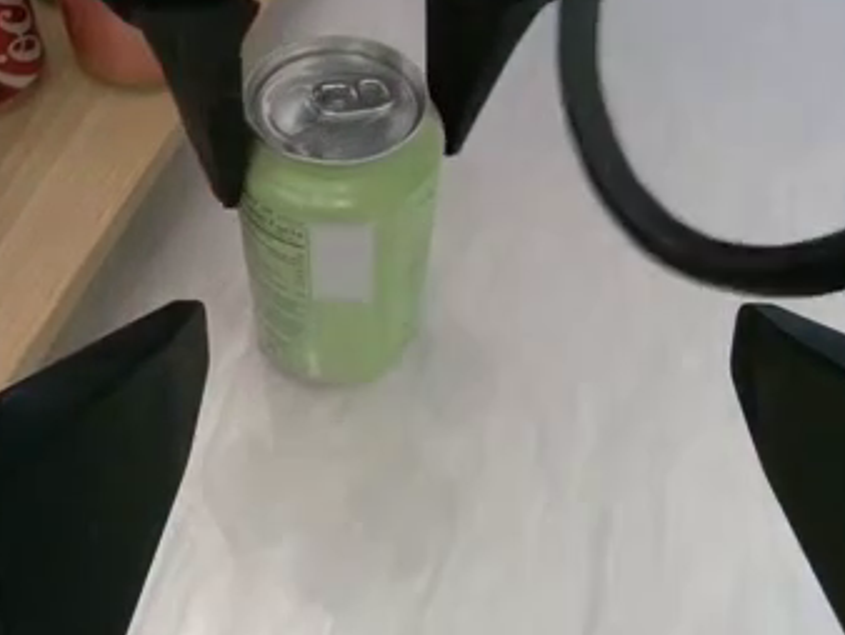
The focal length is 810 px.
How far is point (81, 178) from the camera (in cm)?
30.8
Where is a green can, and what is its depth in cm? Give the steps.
Pixel: (338, 203)
Edges: (241, 206), (433, 215)
Apparent size = √((433 − 241)² + (215 − 206)²) = 192 px
True size ≈ 5.7 cm
Depth = focal length × true size / apparent size = 810 × 5.7 / 192 = 24.0 cm
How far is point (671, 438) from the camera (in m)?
0.296
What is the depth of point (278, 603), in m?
0.254
